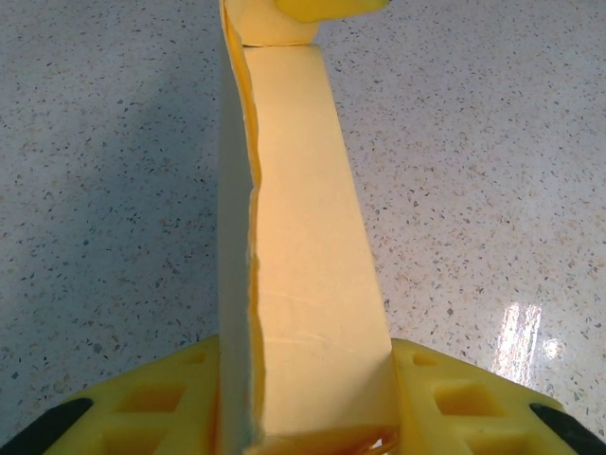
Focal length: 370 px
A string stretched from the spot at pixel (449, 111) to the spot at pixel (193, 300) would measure 22.8 cm.
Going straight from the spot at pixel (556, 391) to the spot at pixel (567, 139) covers 18.4 cm.
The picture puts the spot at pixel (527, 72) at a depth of 30.5 cm.
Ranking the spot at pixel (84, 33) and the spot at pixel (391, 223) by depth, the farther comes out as the spot at pixel (84, 33).
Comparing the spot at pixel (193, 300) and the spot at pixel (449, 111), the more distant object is the spot at pixel (449, 111).
